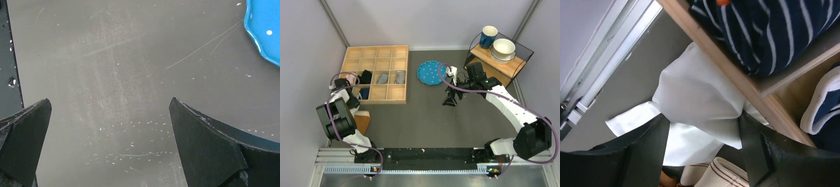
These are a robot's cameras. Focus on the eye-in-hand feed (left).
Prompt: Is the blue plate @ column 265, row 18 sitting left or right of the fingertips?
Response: The answer is right.

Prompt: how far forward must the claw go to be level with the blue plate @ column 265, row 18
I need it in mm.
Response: Approx. 172 mm.

